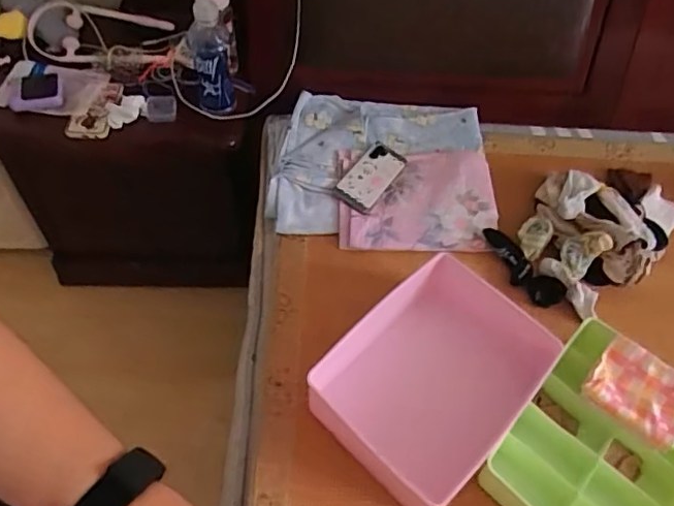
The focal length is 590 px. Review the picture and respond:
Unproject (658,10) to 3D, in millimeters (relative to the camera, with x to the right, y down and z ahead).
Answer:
(656, -494, 1156)

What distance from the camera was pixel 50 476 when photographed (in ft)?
1.072

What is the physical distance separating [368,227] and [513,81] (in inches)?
16.40

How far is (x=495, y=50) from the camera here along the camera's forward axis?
3.679ft

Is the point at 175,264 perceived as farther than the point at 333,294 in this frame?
Yes

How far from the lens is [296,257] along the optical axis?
103.4 centimetres

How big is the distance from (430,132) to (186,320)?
76.6cm

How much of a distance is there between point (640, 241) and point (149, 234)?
1.004m

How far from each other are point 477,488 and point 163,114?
2.744 feet

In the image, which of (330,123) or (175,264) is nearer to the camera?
(330,123)

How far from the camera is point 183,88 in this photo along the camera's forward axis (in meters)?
1.158

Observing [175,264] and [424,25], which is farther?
[175,264]

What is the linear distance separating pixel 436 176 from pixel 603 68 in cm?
51.0

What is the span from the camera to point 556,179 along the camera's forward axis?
1104 millimetres

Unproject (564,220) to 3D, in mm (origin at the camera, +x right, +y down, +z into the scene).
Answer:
(413, -60, 1059)

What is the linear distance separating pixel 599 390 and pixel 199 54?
0.838 meters

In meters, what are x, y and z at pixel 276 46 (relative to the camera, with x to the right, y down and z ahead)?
(-0.139, -0.476, 1.349)

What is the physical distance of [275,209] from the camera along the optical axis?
105.5 centimetres

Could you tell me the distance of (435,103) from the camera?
1225 mm

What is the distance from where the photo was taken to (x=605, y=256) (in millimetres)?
1029

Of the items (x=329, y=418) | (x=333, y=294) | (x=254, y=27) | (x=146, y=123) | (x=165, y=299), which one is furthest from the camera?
(x=165, y=299)

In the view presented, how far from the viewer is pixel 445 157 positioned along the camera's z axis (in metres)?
1.139

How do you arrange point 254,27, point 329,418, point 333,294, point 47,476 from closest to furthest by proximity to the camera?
point 47,476 < point 329,418 < point 333,294 < point 254,27
